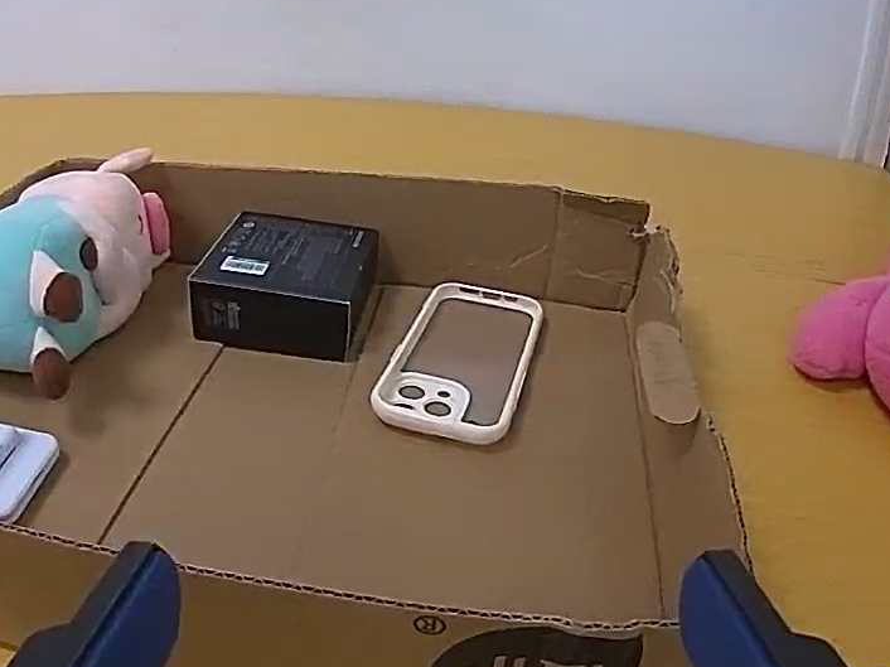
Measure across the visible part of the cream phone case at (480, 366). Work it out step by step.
Real size ≈ 8.1 cm
Edge pixels: (400, 344), (527, 380)
Size in the image = sqrt((527 - 400)^2 + (380 - 344)^2) = 132 px
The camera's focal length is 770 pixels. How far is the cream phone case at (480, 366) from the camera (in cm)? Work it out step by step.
Depth = focal length * real size / size in the image = 770 * 8.1 / 132 = 47.2 cm
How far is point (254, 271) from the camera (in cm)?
46.1
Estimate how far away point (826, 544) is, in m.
0.363
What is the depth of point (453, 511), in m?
0.369
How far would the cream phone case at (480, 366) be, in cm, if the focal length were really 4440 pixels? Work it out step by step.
Depth = focal length * real size / size in the image = 4440 * 8.1 / 132 = 272.5 cm
